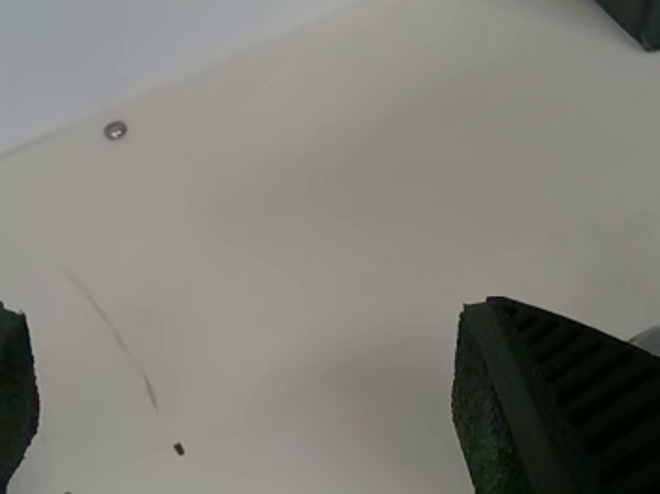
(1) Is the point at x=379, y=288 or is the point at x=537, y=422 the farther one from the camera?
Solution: point at x=379, y=288
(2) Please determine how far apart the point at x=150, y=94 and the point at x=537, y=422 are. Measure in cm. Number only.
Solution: 41.6
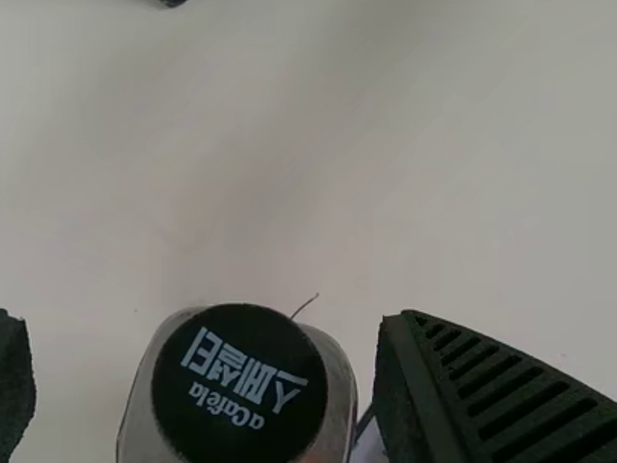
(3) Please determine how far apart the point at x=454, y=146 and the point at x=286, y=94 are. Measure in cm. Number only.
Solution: 10.4
